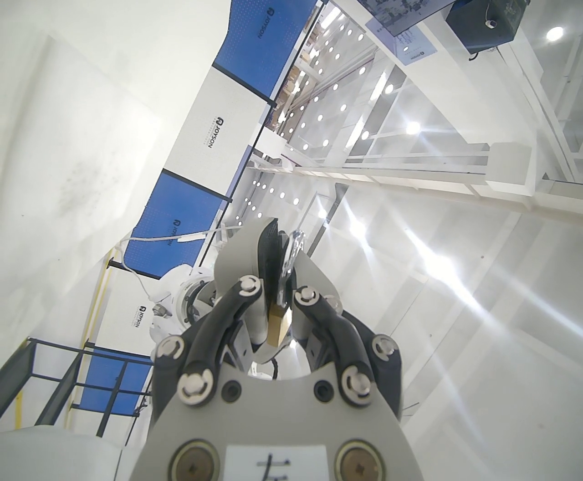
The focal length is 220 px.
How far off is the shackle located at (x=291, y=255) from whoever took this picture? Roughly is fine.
That's 12 centimeters.
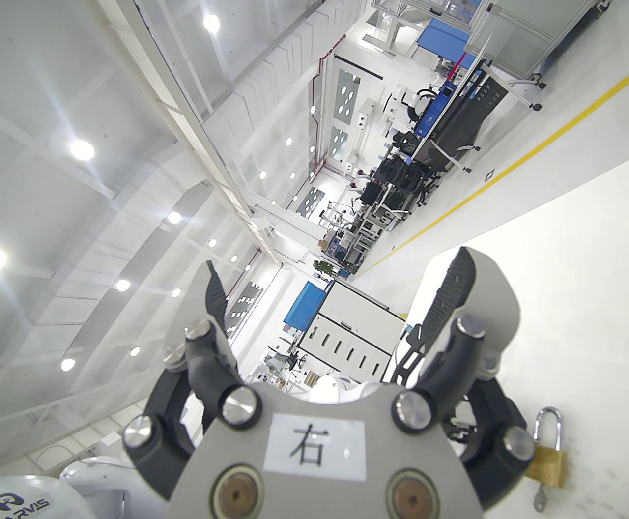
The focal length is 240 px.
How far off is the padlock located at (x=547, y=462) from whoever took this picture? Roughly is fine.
That's 21 centimeters.
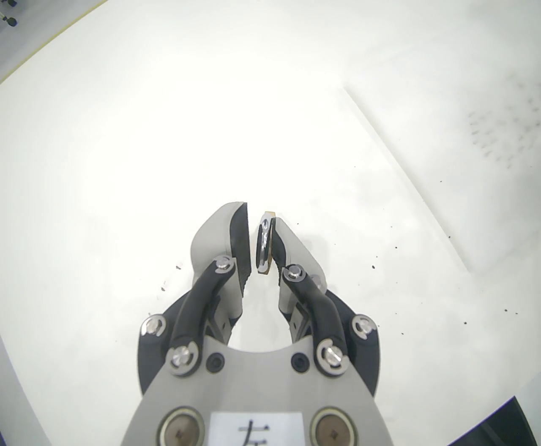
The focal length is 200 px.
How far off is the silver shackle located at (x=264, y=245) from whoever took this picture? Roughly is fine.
That's 11 centimeters.
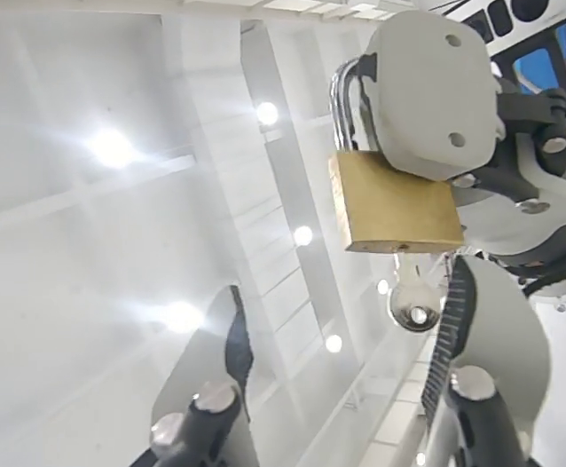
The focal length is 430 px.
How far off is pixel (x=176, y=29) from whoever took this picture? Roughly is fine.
That's 366 centimeters.
